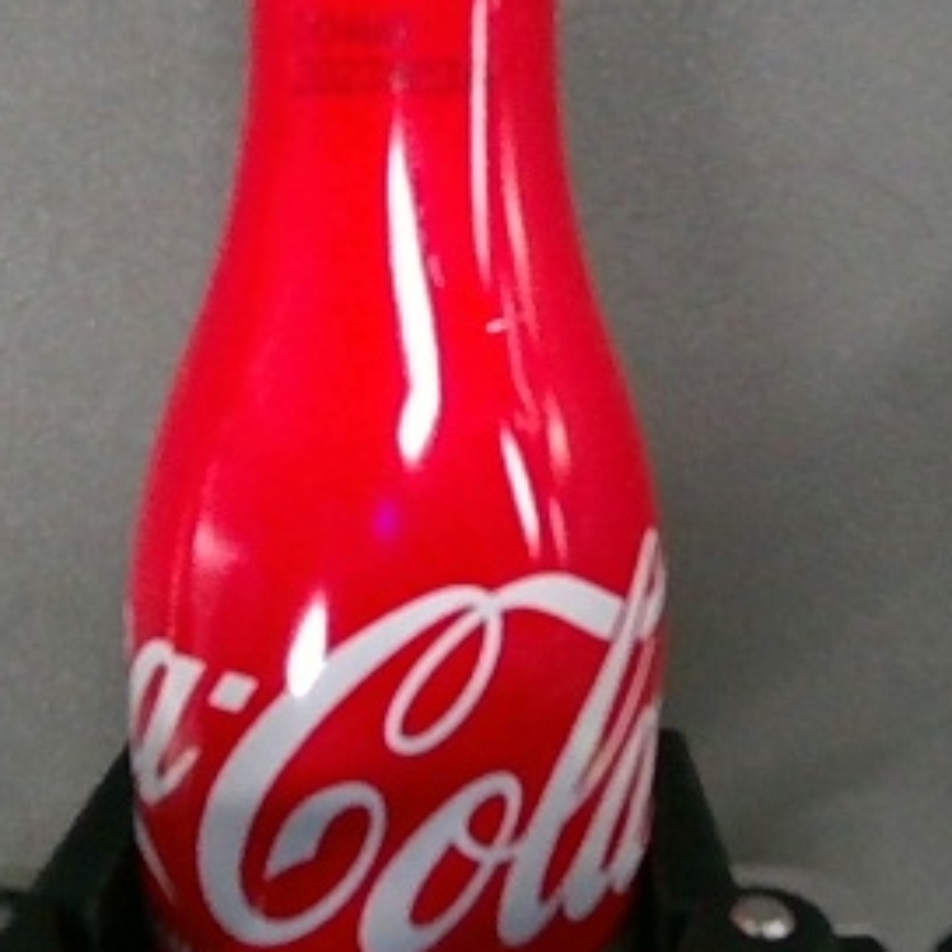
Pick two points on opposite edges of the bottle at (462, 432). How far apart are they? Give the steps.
Physical span ≈ 4.1 cm
Endpoints: (162, 432), (638, 432)
Apparent span = 638 - 162 = 476 px
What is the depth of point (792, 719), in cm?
15.7
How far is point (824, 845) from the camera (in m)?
0.160
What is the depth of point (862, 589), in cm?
15.5
